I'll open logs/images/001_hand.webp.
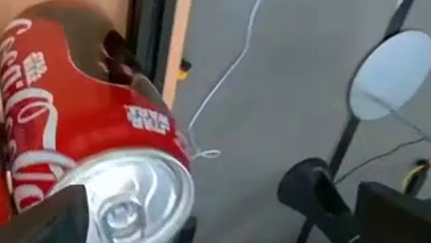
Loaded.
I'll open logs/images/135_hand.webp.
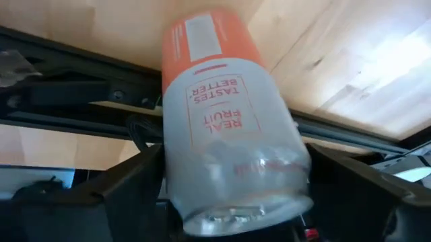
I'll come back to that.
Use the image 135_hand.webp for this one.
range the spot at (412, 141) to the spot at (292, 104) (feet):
1
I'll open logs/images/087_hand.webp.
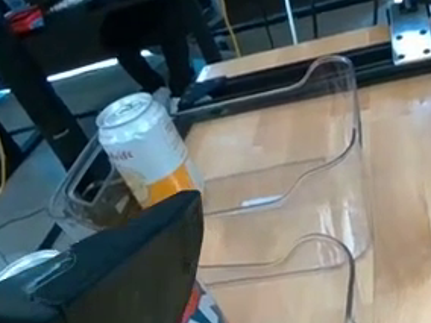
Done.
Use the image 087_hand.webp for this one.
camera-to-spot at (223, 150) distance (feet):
2
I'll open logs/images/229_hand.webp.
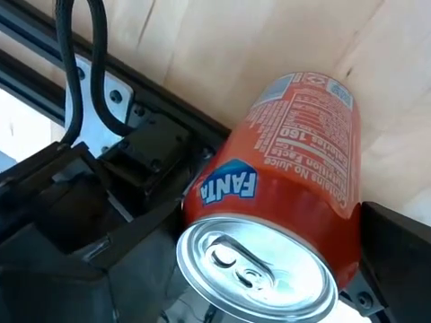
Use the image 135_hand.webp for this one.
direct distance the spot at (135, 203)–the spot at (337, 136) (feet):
1
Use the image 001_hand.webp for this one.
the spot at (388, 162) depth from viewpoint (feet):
7
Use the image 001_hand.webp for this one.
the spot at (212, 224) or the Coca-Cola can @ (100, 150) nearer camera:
Coca-Cola can @ (100, 150)
